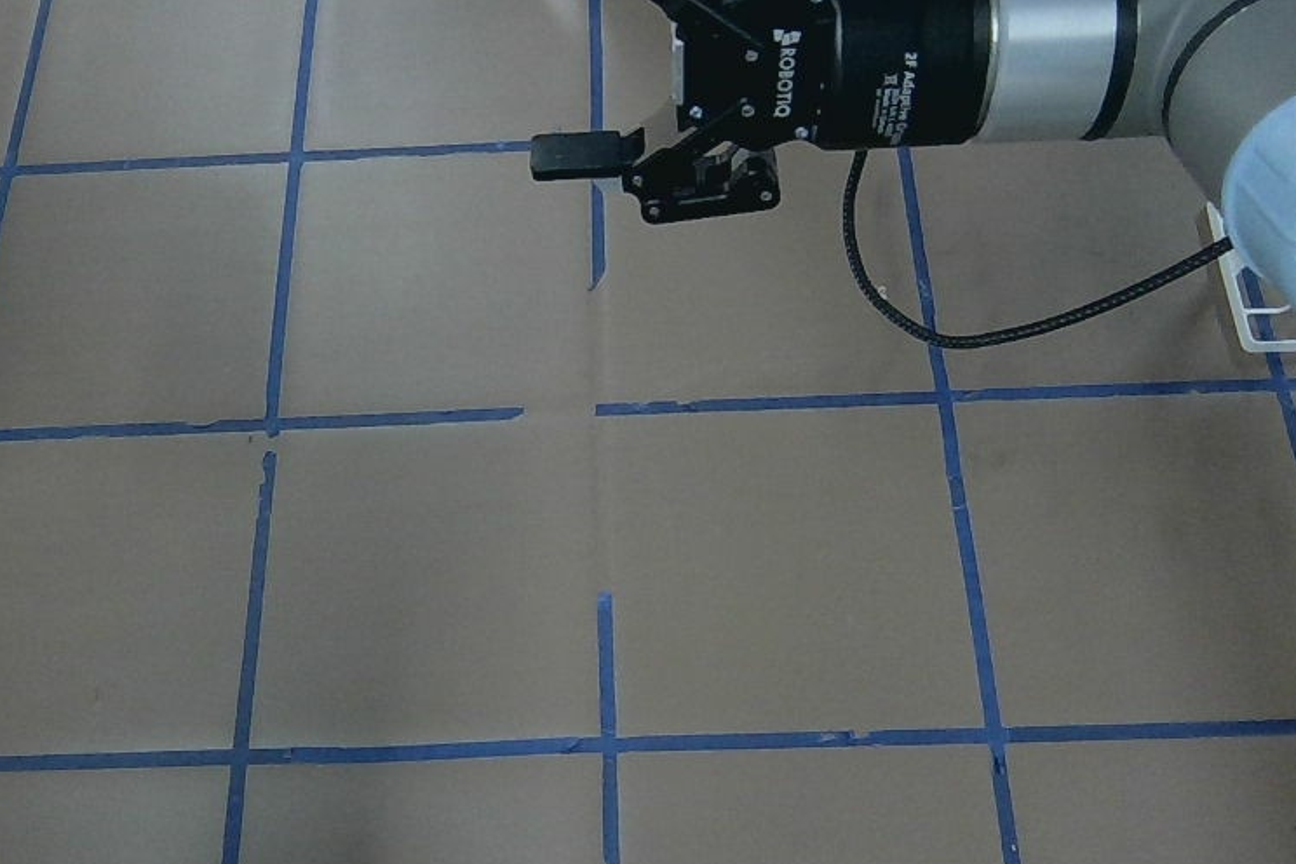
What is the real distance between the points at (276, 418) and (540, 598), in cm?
24.4
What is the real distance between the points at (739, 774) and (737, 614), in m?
0.105
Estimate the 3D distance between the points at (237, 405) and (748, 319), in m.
0.385
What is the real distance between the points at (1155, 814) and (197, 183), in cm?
83.1
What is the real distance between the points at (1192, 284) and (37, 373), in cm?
86.9
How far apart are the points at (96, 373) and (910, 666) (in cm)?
62.5
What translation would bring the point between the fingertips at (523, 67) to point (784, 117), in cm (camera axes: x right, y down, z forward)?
10.3, 1.9, 0.5
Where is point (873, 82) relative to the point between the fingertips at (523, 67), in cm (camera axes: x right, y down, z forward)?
12.8, 1.7, -3.9
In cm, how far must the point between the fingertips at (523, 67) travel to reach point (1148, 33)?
22.7
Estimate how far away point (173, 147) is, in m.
1.001
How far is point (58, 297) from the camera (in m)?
0.948
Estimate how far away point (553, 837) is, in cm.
76.6
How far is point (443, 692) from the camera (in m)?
0.805
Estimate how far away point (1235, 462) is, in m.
0.839
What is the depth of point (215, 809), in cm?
78.2
